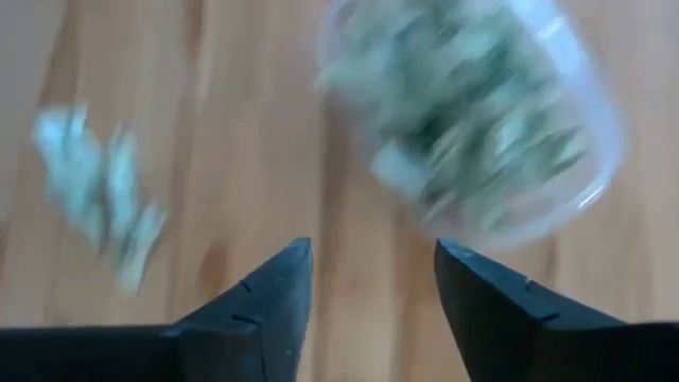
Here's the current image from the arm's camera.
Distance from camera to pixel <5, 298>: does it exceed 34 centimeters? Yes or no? no
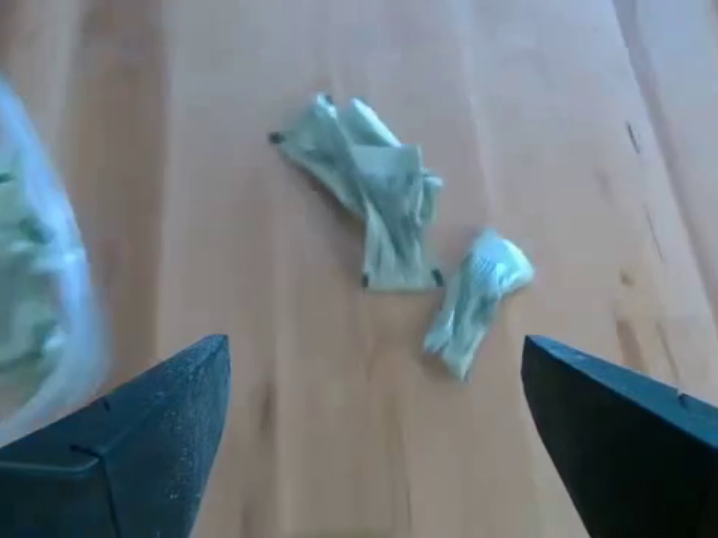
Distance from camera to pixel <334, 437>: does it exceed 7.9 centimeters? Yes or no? yes
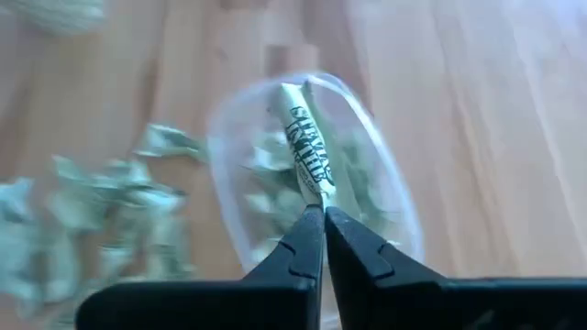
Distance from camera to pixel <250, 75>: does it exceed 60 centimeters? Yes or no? no
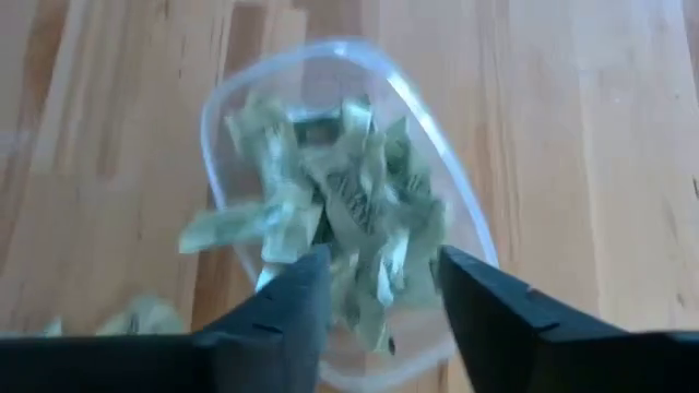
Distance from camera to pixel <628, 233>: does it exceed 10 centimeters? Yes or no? yes
